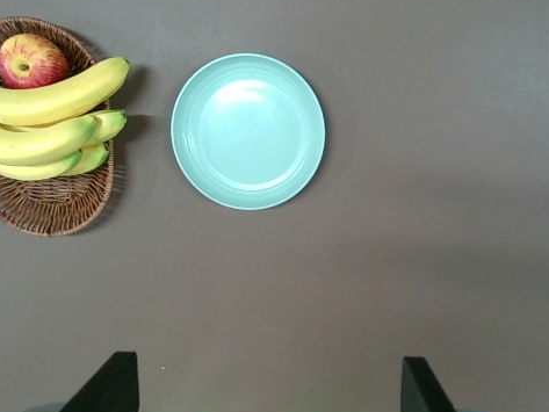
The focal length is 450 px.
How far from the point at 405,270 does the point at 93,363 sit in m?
0.500

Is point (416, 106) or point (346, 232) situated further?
point (346, 232)

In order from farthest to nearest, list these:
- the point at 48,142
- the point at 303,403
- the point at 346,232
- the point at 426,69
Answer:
1. the point at 303,403
2. the point at 346,232
3. the point at 426,69
4. the point at 48,142

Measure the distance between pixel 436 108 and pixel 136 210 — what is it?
1.419 feet

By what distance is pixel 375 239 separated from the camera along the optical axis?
0.620m

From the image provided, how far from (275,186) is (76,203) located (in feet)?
0.919

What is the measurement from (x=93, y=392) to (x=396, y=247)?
543mm

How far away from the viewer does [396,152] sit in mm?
591

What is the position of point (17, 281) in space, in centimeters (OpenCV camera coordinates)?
(-38.4, 11.3, 69.0)

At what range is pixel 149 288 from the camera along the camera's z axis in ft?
2.205

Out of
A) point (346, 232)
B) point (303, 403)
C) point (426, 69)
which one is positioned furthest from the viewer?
point (303, 403)

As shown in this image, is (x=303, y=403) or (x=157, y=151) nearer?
(x=157, y=151)

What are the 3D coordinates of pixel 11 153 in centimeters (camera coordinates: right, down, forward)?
(-29.7, -5.9, 52.2)

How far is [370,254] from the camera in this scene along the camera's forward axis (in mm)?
626

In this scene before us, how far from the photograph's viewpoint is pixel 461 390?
661 millimetres

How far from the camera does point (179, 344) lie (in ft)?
2.258

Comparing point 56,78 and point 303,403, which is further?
point 303,403

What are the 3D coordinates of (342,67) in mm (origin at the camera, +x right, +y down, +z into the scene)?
(88, -177, 574)

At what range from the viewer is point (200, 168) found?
61.0 cm

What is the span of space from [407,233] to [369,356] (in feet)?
0.650

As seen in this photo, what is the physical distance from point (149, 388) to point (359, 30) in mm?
609

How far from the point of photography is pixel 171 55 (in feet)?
1.940

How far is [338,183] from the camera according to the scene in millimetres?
608
